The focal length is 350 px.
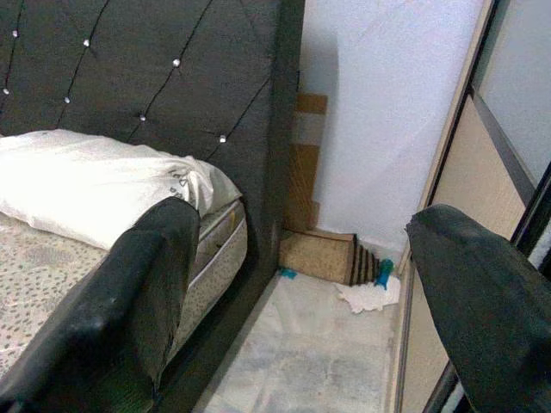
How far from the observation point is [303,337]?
3.549 ft

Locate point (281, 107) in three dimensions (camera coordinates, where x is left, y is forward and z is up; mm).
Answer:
(-16, 936, 261)

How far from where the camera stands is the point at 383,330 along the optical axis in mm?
1125

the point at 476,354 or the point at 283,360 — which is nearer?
the point at 476,354

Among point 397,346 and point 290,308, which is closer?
point 397,346

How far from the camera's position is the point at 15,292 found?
641mm

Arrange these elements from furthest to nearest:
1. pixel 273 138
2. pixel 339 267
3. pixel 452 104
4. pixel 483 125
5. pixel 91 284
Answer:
pixel 339 267, pixel 452 104, pixel 273 138, pixel 483 125, pixel 91 284

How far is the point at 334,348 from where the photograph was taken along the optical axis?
1055 millimetres

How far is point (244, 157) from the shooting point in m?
0.955

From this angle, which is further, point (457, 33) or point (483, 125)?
point (457, 33)

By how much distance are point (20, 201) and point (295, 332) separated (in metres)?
0.815

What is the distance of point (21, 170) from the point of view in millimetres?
787

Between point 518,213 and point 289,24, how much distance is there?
2.175 ft

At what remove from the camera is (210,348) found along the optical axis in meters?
0.885

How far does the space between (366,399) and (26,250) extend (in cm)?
89.7

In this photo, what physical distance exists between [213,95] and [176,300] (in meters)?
0.893

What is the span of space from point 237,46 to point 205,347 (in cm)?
73.5

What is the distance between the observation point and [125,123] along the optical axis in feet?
3.466

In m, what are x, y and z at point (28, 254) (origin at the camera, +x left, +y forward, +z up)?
(0.520, 0.740, -0.104)

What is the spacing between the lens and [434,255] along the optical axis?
8.8cm

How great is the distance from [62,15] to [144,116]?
34.9cm

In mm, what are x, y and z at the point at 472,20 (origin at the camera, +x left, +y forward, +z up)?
(-567, 1003, 532)

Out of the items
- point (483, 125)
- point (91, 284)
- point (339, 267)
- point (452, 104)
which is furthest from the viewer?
point (339, 267)
